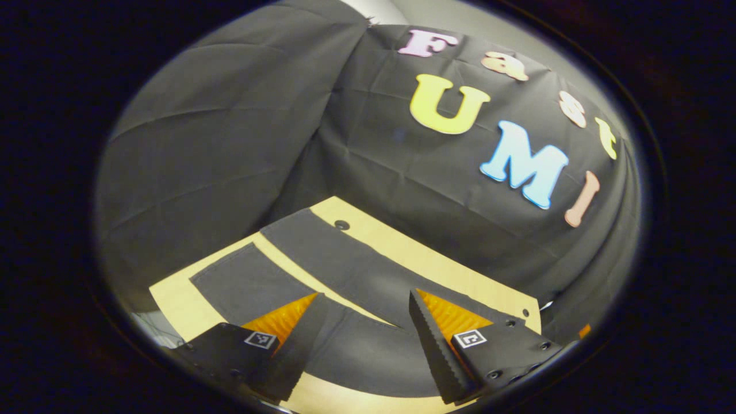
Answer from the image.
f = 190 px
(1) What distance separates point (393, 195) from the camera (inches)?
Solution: 34.7 inches
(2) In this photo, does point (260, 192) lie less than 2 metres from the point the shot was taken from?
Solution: yep
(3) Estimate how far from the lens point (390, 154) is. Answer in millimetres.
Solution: 862 millimetres
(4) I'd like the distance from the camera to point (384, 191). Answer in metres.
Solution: 0.904 metres
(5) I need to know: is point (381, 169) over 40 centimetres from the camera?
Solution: yep
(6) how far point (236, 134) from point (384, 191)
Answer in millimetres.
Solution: 861 millimetres
